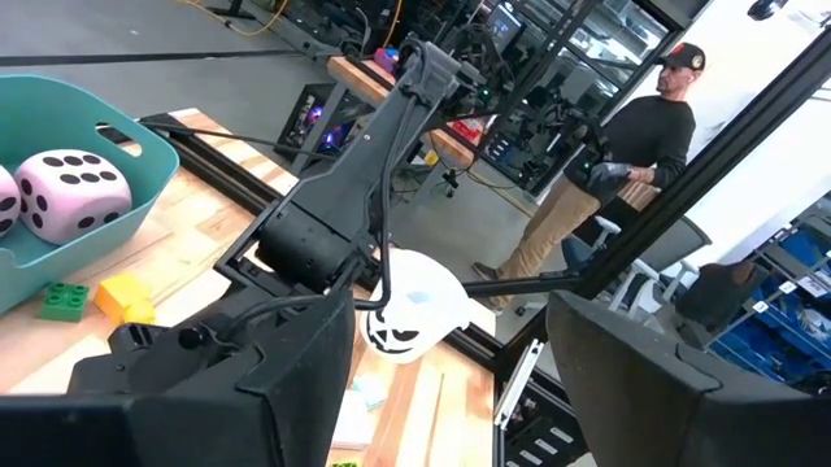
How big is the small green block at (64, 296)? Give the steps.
True size ≈ 3.8 cm
Opposite edges: (61, 321), (67, 282)
Size in the image = √((67 − 61)² + (321 − 282)²) = 39 px
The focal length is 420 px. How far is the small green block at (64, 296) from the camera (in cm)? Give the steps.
Distance from the camera = focal length × true size / size in the image = 420 × 3.8 / 39 = 40.9 cm
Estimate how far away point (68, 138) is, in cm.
50.7
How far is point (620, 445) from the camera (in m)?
0.08
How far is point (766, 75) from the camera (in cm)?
349.9
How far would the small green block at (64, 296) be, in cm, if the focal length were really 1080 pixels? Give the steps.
Distance from the camera = focal length × true size / size in the image = 1080 × 3.8 / 39 = 105.2 cm
